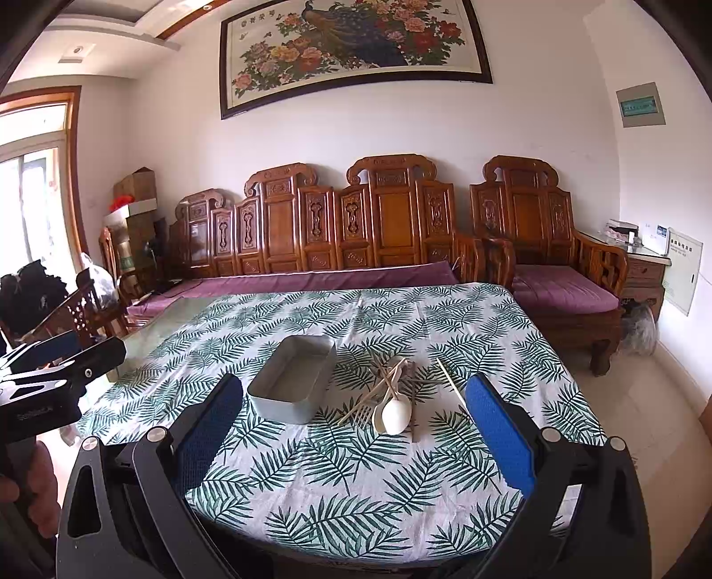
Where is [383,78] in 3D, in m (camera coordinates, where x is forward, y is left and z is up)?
(1.223, -0.175, 1.316)

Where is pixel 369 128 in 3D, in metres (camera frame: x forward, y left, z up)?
(1.390, -0.090, 1.012)

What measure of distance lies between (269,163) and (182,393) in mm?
1534

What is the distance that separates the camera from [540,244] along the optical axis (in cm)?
132.7

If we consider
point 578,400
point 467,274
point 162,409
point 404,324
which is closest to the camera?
point 578,400

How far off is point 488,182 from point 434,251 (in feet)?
1.766

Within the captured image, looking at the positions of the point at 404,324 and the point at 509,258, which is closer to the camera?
the point at 404,324

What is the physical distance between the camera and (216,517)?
26.0 cm

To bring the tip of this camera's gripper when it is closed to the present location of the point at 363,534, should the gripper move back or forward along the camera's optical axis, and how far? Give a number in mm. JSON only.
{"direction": "forward", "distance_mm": 111}

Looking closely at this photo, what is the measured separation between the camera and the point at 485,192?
1358 millimetres

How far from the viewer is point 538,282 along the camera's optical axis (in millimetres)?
1058

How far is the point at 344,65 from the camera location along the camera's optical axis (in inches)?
47.97

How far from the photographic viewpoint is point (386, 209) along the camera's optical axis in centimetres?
149.2

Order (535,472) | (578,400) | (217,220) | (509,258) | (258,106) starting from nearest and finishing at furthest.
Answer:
1. (535,472)
2. (578,400)
3. (509,258)
4. (258,106)
5. (217,220)

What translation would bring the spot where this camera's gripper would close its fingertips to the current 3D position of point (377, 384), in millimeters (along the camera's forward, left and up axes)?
(380, -44, -124)

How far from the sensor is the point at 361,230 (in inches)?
60.65

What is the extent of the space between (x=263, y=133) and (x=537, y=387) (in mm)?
1905

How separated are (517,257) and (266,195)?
5.205 ft

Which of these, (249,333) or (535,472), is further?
(249,333)

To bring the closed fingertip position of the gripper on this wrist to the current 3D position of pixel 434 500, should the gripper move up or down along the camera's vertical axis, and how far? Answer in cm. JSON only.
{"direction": "down", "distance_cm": 22.0}

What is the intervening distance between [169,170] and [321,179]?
1.347 meters

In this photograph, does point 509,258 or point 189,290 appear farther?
point 189,290

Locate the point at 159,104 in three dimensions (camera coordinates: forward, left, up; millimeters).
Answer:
(1460, 1710, 1718)

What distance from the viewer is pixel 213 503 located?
27.2 centimetres

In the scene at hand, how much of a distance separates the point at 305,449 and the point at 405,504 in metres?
0.177

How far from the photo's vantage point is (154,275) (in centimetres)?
162.3

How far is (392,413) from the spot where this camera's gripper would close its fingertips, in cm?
29.9
